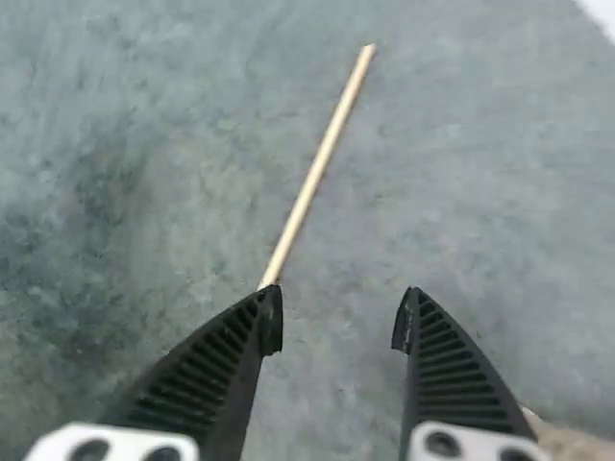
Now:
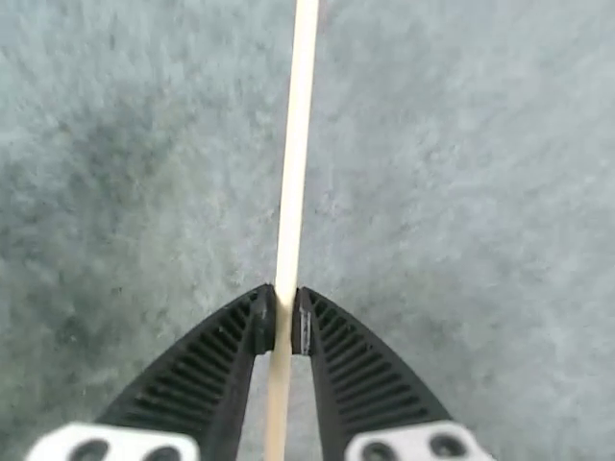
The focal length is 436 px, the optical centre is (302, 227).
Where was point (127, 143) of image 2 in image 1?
[104, 168]
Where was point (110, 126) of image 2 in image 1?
[87, 156]
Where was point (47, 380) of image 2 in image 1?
[60, 396]
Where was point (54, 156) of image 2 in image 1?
[41, 189]
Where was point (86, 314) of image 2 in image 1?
[89, 328]
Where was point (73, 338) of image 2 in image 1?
[79, 351]
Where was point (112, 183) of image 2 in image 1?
[96, 205]
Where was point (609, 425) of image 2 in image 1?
out of view
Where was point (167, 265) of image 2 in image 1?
[157, 271]
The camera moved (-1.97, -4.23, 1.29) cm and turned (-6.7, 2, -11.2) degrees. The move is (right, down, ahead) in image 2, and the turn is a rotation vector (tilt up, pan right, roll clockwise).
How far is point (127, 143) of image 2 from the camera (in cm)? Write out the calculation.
In image 1: (104, 168)
Lens distortion: small
Without the rotation = (104, 168) rotated by (6.7, -2, 11.2) degrees = (101, 73)
Disparity in y = 73 − 143 = -70 px
Pixels from centre = 73 − 227 = -154 px
Depth = (focal length × move down − pixels from centre × move ahead) ÷ disparity = (436 × (-4.23) − (-154) × 1.29) ÷ (-70) = (-1844.28 − (-198.66)) ÷ (-70) = -1645.62 ÷ (-70) = 23.5 cm
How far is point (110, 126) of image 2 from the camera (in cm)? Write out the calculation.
In image 1: (87, 156)
Lens distortion: small
Without the rotation = (87, 156) rotated by (6.7, -2, 11.2) degrees = (84, 56)
Disparity in y = 56 − 126 = -70 px
Pixels from centre = 56 − 227 = -171 px
Depth = (focal length × move down − pixels from centre × move ahead) ÷ disparity = (436 × (-4.23) − (-171) × 1.29) ÷ (-70) = (-1844.28 − (-220.59)) ÷ (-70) = -1623.69 ÷ (-70) = 23.2 cm
